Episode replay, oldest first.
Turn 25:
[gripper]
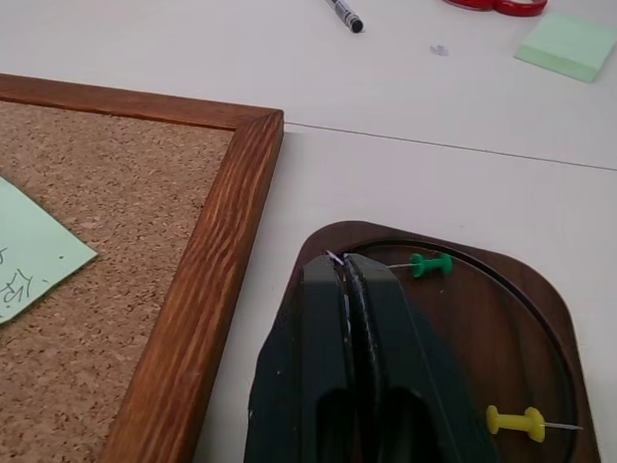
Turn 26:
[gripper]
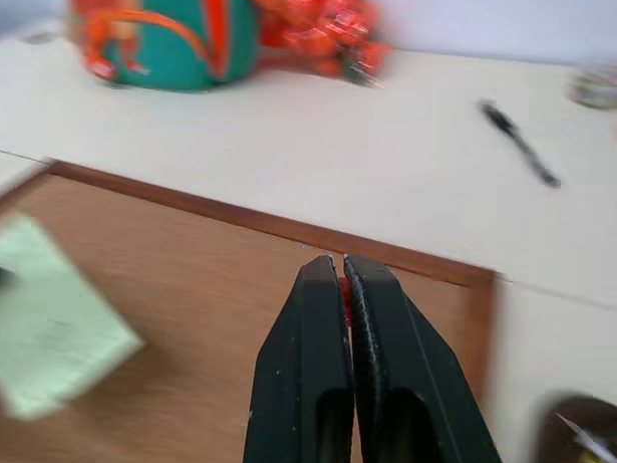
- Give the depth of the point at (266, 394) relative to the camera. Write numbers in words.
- six centimetres
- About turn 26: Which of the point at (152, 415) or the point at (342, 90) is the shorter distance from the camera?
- the point at (152, 415)
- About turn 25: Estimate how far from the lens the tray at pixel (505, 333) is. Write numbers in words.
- thirteen centimetres
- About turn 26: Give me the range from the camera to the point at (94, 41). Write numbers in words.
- forty-six centimetres
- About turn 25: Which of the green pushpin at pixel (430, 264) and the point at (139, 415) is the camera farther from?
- the green pushpin at pixel (430, 264)
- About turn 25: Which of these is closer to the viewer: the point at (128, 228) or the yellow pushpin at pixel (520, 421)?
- the yellow pushpin at pixel (520, 421)
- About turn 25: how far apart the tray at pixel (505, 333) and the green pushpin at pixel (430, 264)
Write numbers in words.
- three centimetres
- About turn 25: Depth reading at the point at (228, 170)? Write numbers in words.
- fifteen centimetres
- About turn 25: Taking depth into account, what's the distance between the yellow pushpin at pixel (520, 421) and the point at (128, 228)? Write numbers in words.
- thirteen centimetres
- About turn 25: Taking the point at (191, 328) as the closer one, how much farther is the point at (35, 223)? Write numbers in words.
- two centimetres
